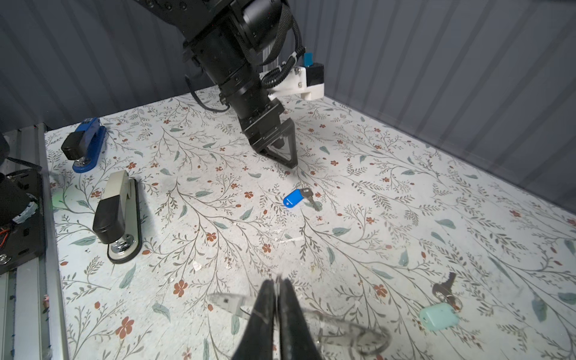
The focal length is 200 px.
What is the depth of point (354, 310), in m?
0.254
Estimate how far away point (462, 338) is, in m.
0.238
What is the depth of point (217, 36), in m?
0.240
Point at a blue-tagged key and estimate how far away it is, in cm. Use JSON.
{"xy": [295, 196], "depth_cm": 37.2}
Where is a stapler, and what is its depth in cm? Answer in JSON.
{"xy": [117, 229], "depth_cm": 26.4}
